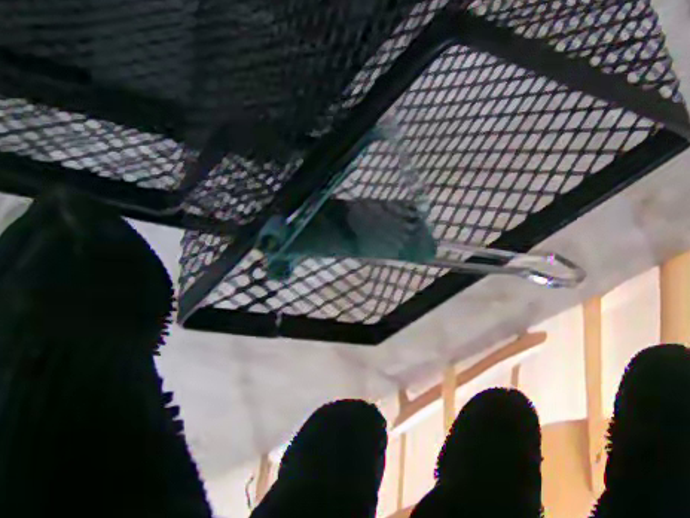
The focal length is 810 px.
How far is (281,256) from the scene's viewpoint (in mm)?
160

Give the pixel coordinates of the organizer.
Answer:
[292, 14]

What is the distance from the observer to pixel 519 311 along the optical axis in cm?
43.5

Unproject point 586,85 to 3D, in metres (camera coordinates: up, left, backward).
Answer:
(0.026, -0.036, -0.116)

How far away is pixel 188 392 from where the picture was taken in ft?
1.68

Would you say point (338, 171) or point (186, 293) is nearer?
point (338, 171)

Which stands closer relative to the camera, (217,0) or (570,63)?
(570,63)

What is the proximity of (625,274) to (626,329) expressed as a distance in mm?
28

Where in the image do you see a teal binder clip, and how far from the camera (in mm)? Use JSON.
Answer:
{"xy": [350, 232], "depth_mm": 155}

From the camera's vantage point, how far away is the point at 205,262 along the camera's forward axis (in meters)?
0.17

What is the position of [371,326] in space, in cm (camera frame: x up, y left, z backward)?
(-1.6, -0.7, -19.6)

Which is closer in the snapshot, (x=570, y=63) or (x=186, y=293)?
(x=570, y=63)

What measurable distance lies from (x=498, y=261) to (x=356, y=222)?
1.23 inches

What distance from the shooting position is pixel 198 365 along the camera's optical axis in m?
0.48

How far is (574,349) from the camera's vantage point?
0.43m

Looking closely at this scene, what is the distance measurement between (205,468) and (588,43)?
61.2cm

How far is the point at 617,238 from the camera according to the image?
36.9 cm

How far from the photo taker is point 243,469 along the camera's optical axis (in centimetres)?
69.3

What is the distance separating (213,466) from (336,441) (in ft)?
1.91
